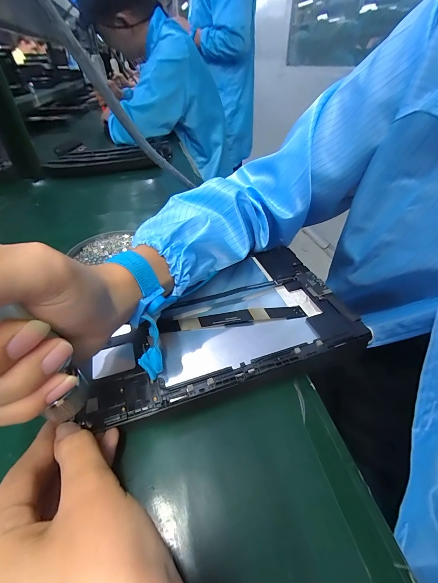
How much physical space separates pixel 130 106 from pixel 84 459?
94.9 centimetres

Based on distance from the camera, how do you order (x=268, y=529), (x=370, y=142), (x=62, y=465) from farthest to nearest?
(x=370, y=142) → (x=268, y=529) → (x=62, y=465)

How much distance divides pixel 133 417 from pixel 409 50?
1.087ft

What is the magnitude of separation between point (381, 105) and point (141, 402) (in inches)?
11.68

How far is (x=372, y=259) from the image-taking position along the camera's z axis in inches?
10.95

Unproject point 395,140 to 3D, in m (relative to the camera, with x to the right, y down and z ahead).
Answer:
(0.146, -0.126, 0.225)

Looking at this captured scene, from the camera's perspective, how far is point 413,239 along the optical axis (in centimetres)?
23.7

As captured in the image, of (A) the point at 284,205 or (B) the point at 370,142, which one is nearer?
(B) the point at 370,142

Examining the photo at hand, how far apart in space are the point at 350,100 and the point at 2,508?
359 mm

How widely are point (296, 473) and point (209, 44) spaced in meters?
1.53

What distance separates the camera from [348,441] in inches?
10.97

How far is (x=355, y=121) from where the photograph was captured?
23.9 cm

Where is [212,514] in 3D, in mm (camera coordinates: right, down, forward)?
(-5, 167, 202)

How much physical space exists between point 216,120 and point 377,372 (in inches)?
40.51

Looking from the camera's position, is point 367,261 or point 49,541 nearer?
point 49,541

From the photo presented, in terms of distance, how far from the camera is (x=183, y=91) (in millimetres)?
856

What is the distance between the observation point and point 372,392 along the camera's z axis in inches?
11.78

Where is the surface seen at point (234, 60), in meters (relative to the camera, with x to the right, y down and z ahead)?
(0.069, -1.016, 1.195)

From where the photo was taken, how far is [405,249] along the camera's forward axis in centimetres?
24.5

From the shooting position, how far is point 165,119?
877 millimetres

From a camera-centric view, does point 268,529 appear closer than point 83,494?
No

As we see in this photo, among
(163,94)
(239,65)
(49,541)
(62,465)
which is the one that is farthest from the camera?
(239,65)

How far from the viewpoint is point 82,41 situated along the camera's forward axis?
3.001ft
